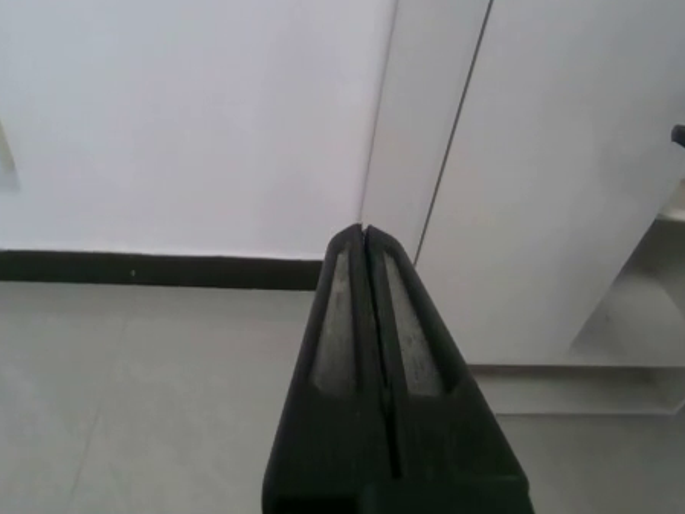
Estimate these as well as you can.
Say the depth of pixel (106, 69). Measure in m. 0.569 m
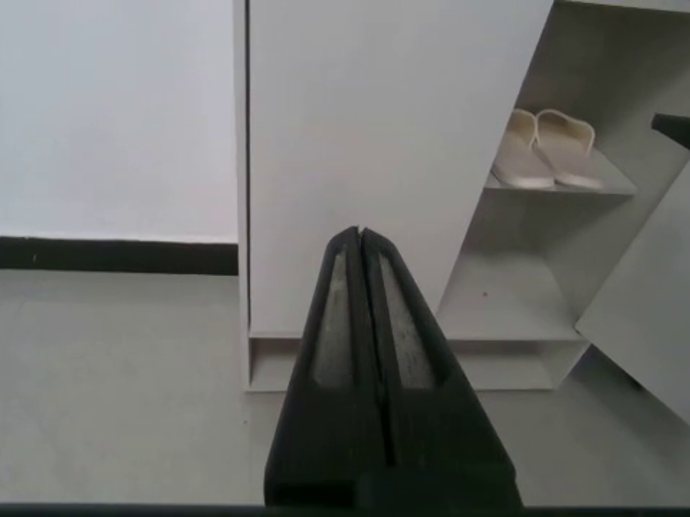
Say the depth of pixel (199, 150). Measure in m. 0.634 m
